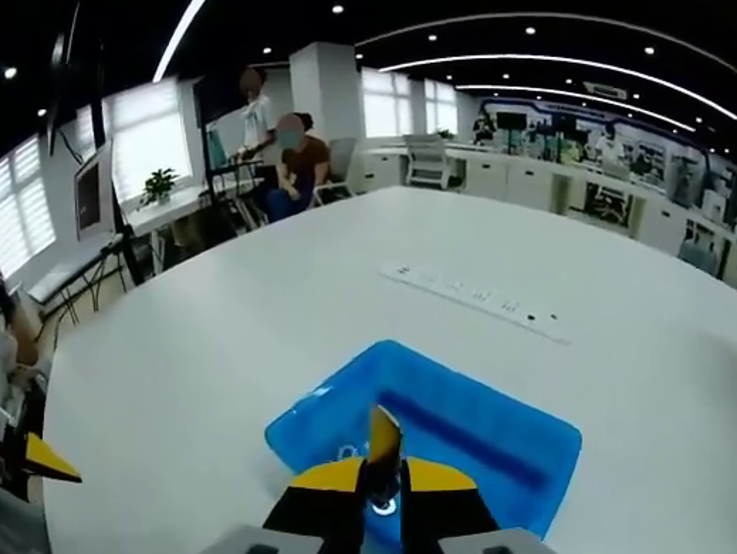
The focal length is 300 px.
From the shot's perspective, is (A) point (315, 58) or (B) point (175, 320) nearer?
(B) point (175, 320)

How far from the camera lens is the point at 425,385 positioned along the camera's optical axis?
210 millimetres

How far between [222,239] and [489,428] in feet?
7.704

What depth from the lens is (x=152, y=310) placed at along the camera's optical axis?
0.419m

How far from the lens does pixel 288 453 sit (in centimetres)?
15.8

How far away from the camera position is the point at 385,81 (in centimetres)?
412.2

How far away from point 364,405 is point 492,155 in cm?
238.9

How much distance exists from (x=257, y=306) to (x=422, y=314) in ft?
0.731

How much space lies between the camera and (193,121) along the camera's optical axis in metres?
3.077

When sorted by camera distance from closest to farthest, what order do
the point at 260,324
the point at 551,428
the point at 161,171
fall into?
1. the point at 551,428
2. the point at 260,324
3. the point at 161,171

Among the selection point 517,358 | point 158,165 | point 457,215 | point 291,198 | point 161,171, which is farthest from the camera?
point 158,165

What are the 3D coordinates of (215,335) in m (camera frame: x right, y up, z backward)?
(-0.196, -0.070, -0.342)

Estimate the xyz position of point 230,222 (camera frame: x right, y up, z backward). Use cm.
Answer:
(-99.3, 41.3, -199.4)

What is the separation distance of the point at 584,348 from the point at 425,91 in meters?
5.618

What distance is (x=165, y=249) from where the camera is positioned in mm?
1802

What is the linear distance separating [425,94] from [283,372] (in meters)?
5.642

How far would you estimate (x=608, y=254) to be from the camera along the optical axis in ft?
1.544

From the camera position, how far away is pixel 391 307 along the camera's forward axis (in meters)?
0.366

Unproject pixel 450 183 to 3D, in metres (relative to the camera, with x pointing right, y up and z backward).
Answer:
(0.696, 0.813, -2.436)

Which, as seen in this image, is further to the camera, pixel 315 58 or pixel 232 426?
pixel 315 58

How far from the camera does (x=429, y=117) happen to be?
4887mm

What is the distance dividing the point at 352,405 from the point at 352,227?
0.479 metres

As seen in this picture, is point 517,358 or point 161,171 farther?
point 161,171
